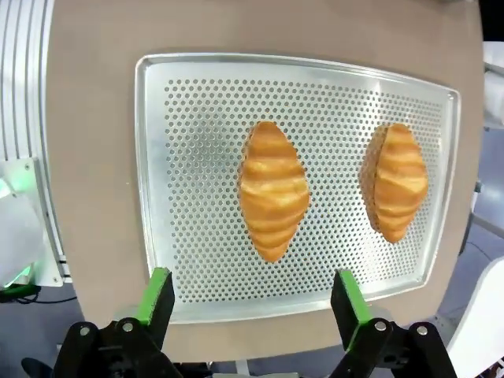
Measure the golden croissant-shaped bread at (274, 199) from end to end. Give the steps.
Real span ≈ 14.3 cm
Edges: (274, 124), (274, 261)
Span in pixels = 261 − 124 = 137 px
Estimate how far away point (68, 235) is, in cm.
28.5
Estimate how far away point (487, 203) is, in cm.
154.4
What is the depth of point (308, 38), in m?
0.270
